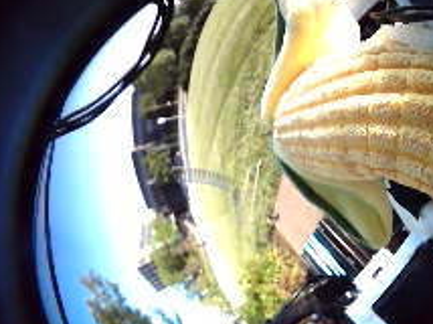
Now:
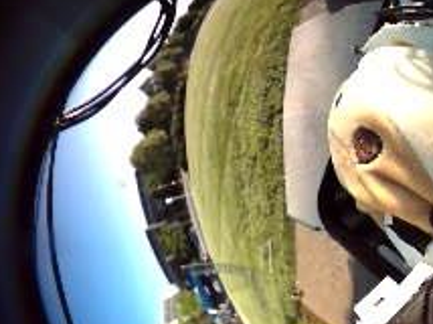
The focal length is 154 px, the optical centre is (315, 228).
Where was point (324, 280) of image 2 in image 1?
[300, 205]
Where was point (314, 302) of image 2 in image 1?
[286, 227]
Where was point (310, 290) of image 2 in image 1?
[285, 214]
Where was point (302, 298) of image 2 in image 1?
[276, 223]
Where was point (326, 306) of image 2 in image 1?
[296, 231]
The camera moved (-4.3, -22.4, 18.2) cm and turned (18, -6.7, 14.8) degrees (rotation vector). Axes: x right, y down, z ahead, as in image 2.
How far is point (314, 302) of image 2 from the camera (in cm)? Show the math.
Same point in image 1: (286, 227)
Lens distortion: too large to triangulate
Estimated depth ~ 171.1 cm
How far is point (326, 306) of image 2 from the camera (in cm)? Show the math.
Same point in image 1: (296, 231)
Lens distortion: too large to triangulate
Estimated depth ~ 156.9 cm
